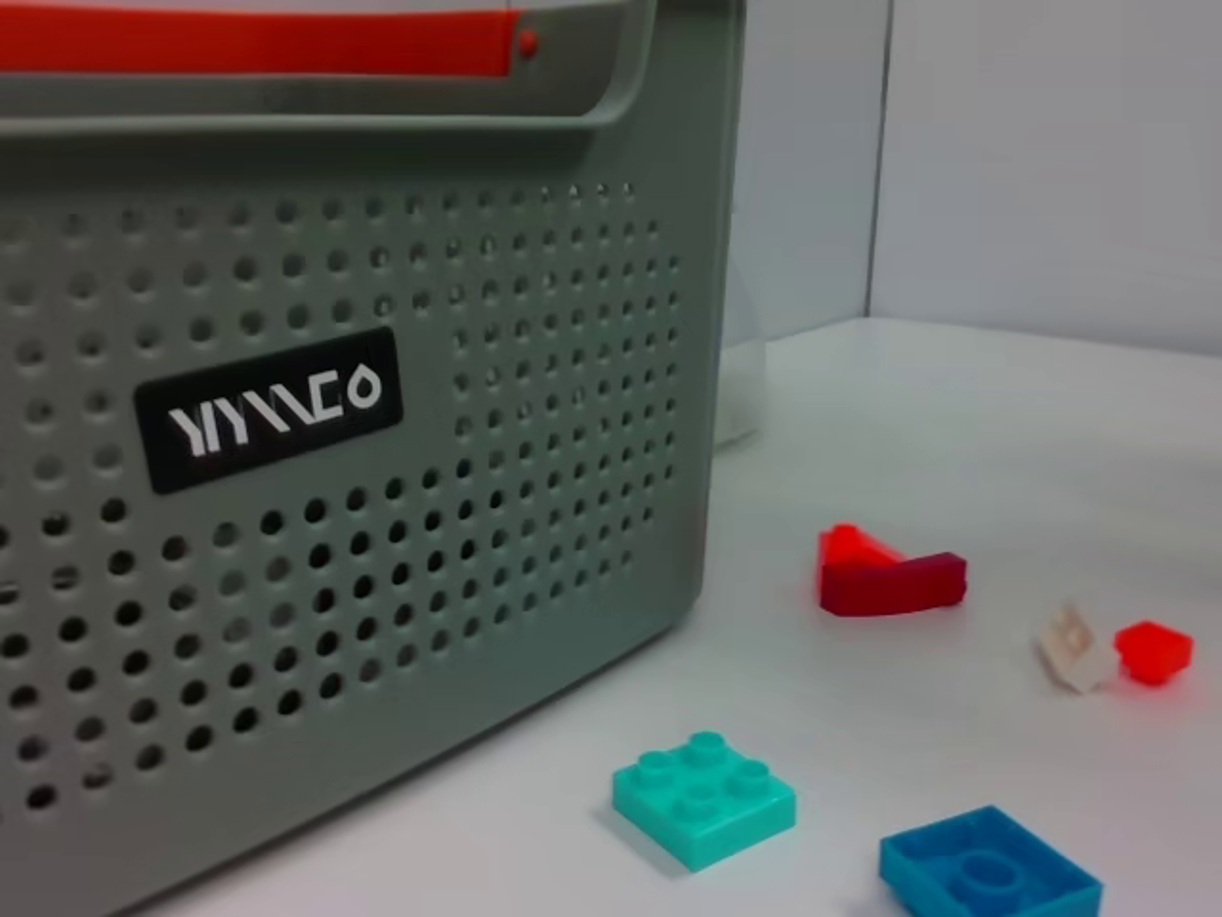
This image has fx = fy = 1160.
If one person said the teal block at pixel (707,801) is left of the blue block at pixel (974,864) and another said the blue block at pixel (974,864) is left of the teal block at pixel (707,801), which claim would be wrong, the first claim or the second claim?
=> the second claim
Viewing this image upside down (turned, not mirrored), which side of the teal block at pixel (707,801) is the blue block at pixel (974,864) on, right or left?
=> left
